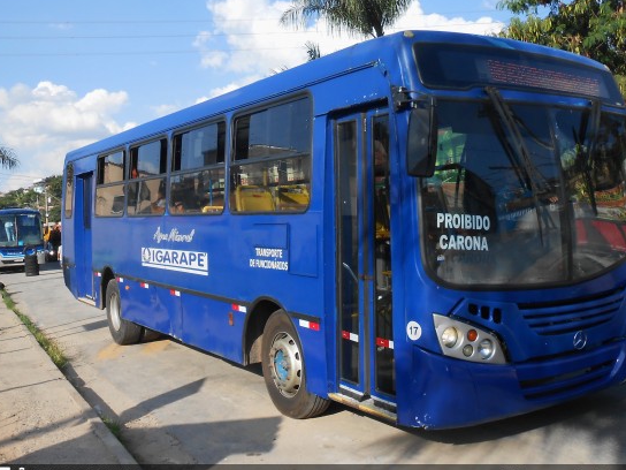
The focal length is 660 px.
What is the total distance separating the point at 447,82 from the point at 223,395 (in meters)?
4.21

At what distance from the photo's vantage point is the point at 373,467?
16.0 ft

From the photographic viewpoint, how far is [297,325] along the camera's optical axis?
18.9ft

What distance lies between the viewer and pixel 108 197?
10791mm

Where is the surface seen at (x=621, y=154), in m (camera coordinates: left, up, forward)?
(-2.55, 0.66, 5.38)

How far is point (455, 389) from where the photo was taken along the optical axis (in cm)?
436

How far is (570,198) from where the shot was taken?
4.84 meters

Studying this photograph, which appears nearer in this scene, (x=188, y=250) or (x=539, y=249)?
(x=539, y=249)

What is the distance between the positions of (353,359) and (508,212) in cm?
166

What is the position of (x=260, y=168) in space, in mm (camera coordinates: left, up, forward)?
(503, 637, 6373)

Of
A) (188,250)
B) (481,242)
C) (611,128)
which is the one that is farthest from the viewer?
(188,250)

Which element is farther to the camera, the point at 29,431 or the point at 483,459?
the point at 29,431

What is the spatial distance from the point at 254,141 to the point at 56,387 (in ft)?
11.8

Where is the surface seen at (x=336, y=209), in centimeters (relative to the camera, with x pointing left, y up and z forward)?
(-19, 21, 533)

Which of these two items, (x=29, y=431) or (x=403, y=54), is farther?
(x=29, y=431)

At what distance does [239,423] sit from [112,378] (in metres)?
2.89

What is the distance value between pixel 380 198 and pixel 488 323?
1205 millimetres

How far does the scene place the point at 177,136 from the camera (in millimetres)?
8304

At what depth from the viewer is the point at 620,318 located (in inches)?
197

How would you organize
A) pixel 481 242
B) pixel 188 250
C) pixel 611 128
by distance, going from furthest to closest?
1. pixel 188 250
2. pixel 611 128
3. pixel 481 242

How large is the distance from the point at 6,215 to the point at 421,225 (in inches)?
1229

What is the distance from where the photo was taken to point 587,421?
5.52m

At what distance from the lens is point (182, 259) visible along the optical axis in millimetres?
8080
